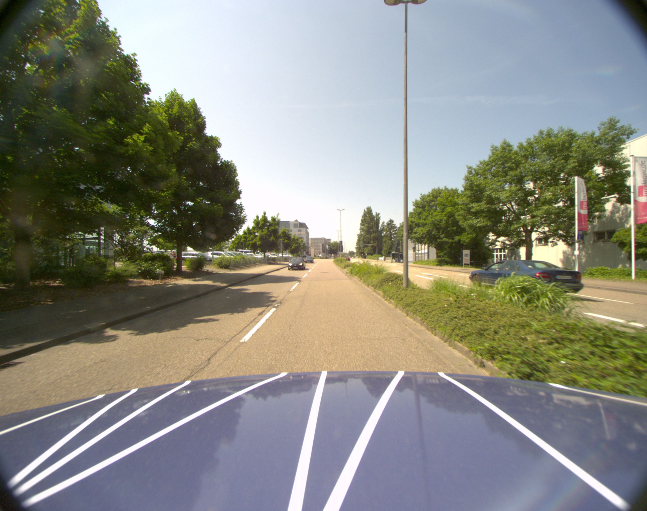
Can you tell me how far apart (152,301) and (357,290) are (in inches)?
315

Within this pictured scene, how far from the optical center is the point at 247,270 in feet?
73.4

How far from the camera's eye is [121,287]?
33.8 feet

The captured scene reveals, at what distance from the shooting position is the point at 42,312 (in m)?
6.36

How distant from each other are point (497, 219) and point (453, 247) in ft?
54.0

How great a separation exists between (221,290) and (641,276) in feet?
79.2

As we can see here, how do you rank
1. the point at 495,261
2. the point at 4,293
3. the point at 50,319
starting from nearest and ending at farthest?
1. the point at 50,319
2. the point at 4,293
3. the point at 495,261

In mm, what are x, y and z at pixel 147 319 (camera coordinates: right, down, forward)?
(-5000, 1733, 6425)

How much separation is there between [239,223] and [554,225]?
79.6 ft

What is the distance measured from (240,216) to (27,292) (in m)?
9.97

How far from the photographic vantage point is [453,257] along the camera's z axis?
38.1 m

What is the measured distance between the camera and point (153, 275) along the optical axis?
12.3m

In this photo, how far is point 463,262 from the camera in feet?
117

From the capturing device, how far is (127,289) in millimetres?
10077

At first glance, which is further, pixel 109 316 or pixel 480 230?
pixel 480 230

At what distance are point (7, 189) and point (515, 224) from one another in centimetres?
2965

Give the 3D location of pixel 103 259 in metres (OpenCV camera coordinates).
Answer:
(-13.89, 0.07, 14.27)

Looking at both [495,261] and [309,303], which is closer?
[309,303]

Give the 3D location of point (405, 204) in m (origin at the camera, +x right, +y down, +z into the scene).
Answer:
(2.74, -1.83, 7.74)

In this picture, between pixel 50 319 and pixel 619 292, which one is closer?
pixel 50 319

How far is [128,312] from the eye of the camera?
6704 mm

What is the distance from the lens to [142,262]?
1286 cm

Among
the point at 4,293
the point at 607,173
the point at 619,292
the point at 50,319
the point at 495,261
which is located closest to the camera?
the point at 50,319
